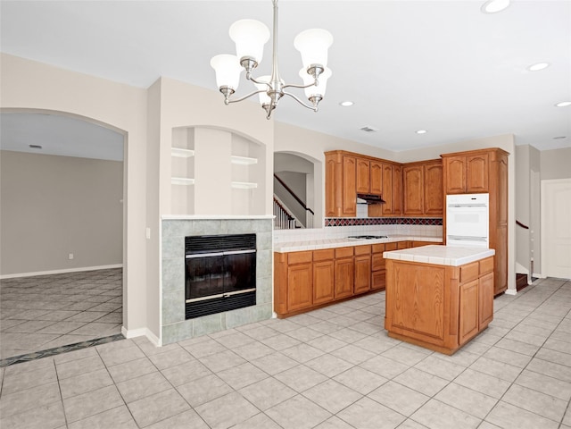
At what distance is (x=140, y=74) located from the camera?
3289 mm

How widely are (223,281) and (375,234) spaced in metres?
3.92

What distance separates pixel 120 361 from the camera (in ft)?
9.73

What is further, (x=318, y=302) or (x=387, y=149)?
(x=387, y=149)

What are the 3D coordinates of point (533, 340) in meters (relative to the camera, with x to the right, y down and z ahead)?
(2.63, 1.34, 3.45)

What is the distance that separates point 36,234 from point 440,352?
790 centimetres

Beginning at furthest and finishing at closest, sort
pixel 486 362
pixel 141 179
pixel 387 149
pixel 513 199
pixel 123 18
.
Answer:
1. pixel 387 149
2. pixel 513 199
3. pixel 141 179
4. pixel 486 362
5. pixel 123 18

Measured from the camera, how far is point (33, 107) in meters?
3.00

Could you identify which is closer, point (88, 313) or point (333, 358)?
point (333, 358)

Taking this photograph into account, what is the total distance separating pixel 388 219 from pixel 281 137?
3.34m

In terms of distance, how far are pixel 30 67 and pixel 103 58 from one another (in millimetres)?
672

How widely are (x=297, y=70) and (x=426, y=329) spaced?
9.33 feet

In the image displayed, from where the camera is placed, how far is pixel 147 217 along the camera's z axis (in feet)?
11.8

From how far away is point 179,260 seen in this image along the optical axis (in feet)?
11.2

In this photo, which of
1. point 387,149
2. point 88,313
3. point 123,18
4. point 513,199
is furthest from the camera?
point 387,149

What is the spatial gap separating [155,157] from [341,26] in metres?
2.19

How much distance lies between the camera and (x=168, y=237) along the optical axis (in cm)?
333

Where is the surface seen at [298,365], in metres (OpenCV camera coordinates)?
(0.12, 1.34, 2.88)

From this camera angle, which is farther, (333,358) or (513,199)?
(513,199)

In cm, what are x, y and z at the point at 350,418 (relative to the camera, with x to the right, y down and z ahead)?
(42, 134, 212)

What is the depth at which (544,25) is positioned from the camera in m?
2.41

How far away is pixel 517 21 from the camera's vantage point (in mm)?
2365

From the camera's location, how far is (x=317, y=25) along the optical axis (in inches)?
94.9
